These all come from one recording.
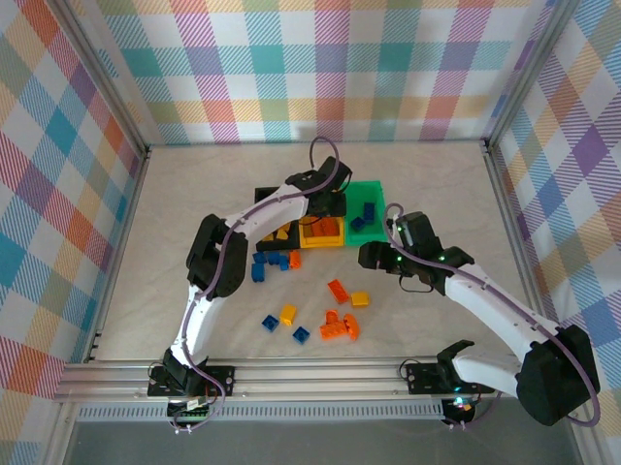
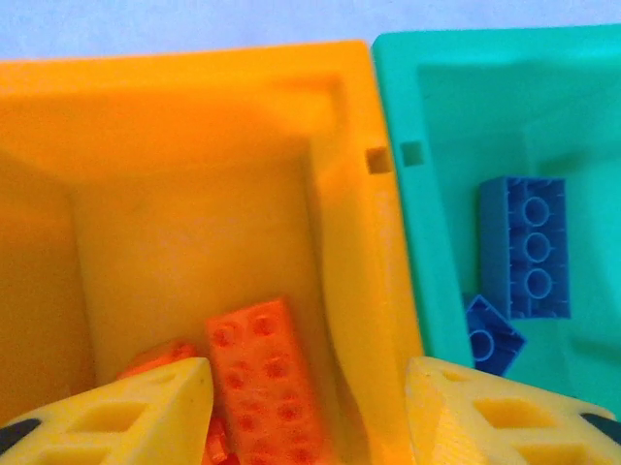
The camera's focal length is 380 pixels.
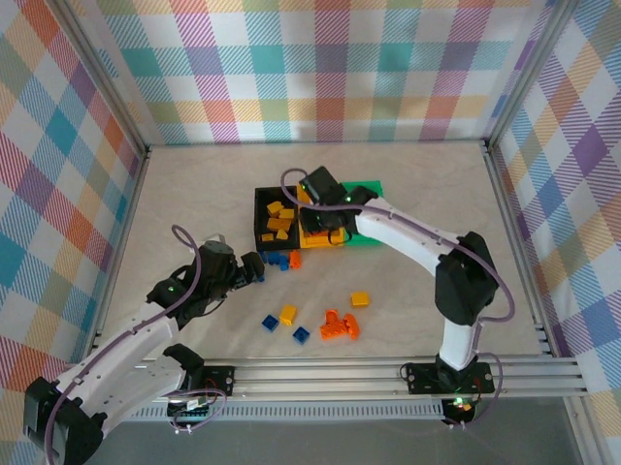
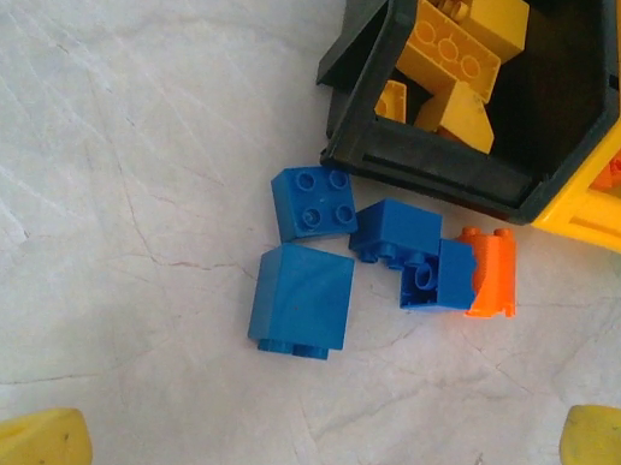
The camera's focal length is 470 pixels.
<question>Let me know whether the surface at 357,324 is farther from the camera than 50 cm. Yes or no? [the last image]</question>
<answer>No</answer>
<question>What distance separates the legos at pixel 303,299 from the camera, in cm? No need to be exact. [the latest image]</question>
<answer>19</answer>
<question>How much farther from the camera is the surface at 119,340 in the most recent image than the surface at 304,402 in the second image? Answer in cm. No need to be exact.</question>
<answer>4</answer>
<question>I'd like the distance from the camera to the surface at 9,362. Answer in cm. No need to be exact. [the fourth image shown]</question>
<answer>17</answer>
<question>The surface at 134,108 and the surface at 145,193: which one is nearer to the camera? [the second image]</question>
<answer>surface at 134,108</answer>
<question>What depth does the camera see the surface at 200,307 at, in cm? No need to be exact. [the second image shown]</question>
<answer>16</answer>
